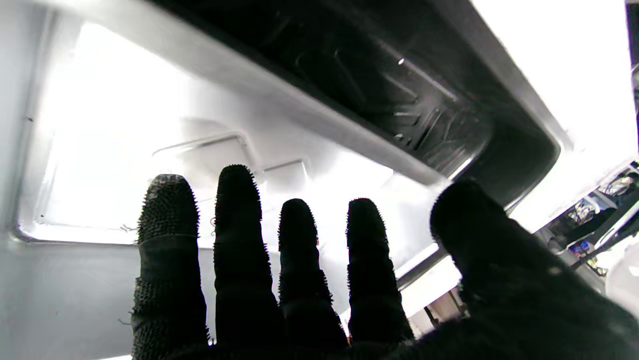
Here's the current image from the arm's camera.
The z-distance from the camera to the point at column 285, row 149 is 6.6 inches.
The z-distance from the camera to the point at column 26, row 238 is 5.5 inches.
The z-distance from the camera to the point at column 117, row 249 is 6.8 inches.
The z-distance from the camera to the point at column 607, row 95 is 11.3 inches.
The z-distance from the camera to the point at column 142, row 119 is 4.9 inches.
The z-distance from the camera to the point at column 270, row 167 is 6.8 inches.
